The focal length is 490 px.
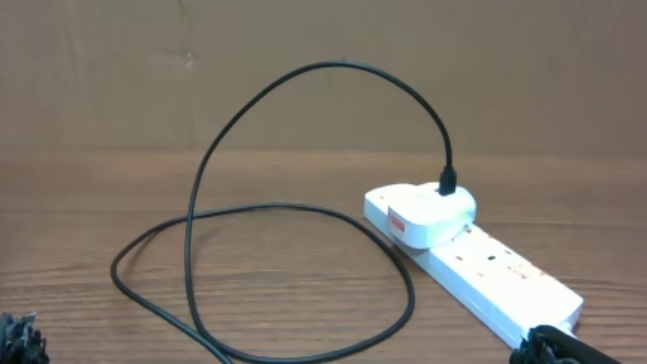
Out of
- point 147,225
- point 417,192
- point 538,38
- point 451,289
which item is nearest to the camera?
point 451,289

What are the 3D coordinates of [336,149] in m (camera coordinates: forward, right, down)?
(0.632, 0.015, -0.043)

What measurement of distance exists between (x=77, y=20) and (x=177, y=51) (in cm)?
12.7

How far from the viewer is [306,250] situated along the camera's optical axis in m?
0.432

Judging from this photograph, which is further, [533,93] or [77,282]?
[533,93]

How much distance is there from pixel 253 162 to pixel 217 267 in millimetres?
210

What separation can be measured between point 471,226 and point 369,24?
0.273m

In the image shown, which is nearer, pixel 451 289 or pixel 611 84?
pixel 451 289

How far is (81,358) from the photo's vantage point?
0.318m

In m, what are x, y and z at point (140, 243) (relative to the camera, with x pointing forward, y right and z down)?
(0.439, -0.170, 0.057)

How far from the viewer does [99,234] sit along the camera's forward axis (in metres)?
0.450

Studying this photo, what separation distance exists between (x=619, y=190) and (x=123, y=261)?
50.5 cm

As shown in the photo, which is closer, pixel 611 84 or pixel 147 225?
pixel 147 225

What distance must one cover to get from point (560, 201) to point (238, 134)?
37.8 cm

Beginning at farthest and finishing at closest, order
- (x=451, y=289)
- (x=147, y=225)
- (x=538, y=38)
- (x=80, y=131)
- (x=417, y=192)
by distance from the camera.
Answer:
(x=80, y=131), (x=538, y=38), (x=147, y=225), (x=417, y=192), (x=451, y=289)

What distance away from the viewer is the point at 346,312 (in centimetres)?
36.5

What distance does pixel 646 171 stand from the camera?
58.0cm

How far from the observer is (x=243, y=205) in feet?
1.643

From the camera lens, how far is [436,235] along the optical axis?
390mm

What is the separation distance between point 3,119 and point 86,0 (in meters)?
0.209

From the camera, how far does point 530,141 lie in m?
0.624

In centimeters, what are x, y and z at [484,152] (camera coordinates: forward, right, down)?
(62.9, 20.2, -3.8)

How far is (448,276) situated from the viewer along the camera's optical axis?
380 mm
